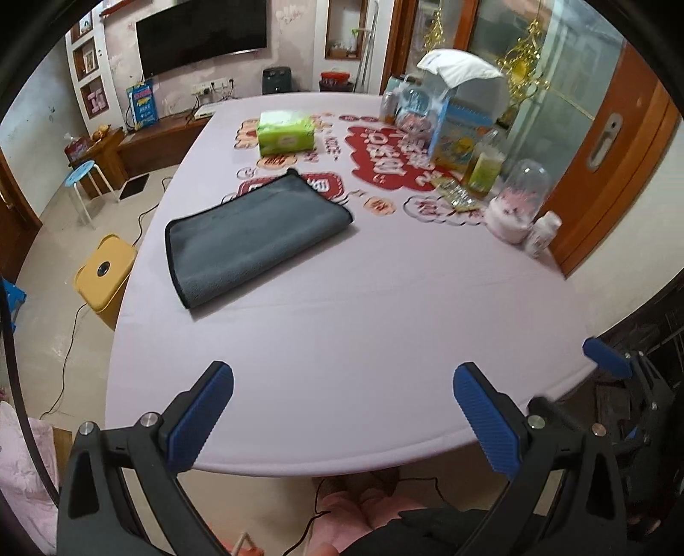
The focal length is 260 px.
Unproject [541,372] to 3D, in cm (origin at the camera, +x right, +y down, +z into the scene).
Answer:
(33.3, 13.7, 32.6)

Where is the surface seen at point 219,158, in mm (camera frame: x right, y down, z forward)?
(-304, -331, 550)

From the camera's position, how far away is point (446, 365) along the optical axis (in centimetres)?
32.9

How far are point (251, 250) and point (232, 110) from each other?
731mm

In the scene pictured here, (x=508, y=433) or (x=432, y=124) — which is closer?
(x=508, y=433)

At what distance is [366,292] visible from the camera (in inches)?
14.89

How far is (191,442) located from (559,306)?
60.3cm

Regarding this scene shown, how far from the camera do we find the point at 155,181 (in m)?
1.652

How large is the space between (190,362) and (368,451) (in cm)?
25.3

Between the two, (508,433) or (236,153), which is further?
(236,153)

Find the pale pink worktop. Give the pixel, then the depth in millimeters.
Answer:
(342, 342), 336 millimeters

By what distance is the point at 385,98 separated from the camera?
62.7cm

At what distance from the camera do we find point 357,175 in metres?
0.530

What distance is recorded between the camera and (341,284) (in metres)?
0.383

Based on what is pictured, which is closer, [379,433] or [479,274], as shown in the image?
[379,433]

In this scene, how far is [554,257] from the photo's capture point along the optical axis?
472mm

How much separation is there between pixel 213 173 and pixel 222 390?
57.1cm

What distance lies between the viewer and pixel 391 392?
12.03 inches
